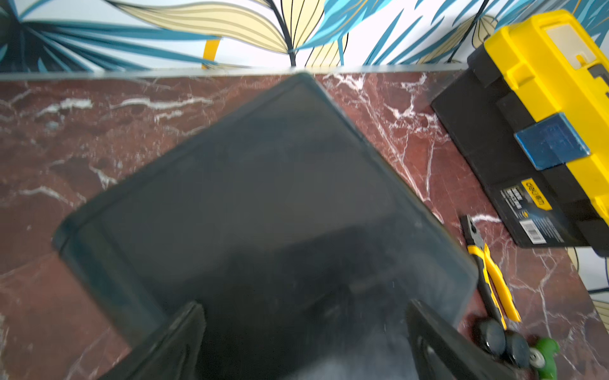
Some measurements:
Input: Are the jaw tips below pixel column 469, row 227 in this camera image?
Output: yes
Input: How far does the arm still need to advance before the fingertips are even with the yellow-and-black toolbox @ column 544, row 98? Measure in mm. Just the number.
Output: 268
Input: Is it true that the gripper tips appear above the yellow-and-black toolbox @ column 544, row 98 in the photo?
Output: no
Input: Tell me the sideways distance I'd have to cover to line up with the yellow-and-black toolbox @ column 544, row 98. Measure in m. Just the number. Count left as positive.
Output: -0.348
